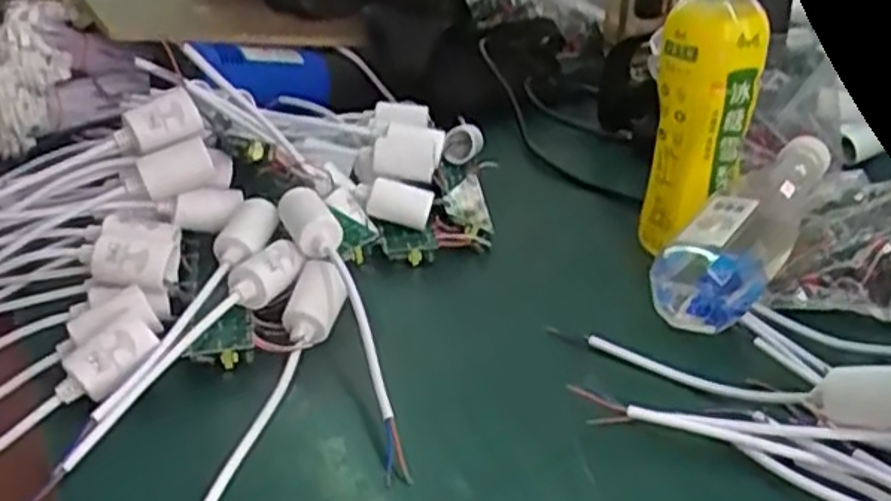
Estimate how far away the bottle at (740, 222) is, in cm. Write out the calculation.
Opposite edges: (827, 148), (665, 322)
Real size ≈ 15.0 cm
Apparent size = sqrt((827 - 665)^2 + (322 - 148)^2) = 238 px
Focal length ≈ 870 px
Depth = focal length * real size / apparent size = 870 * 15.0 / 238 = 54.8 cm
